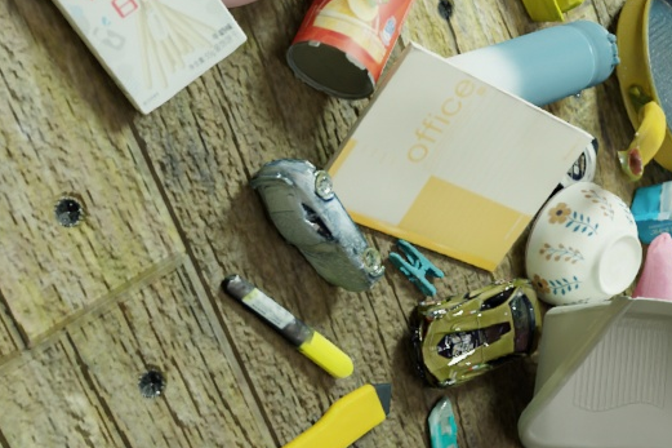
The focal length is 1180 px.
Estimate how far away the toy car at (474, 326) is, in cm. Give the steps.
Endpoints: (410, 349), (541, 316)
True size ~ 11.0 cm
Size in pixels = sqrt((541 - 410)**2 + (349 - 316)**2) = 135 px
Depth = focal length * true size / size in pixels = 1180 * 11.0 / 135 = 96.1 cm
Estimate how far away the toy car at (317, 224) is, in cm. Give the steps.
Endpoints: (275, 159), (359, 292)
True size ~ 11.1 cm
Size in pixels = sqrt((359 - 275)**2 + (292 - 159)**2) = 157 px
Depth = focal length * true size / size in pixels = 1180 * 11.1 / 157 = 83.4 cm
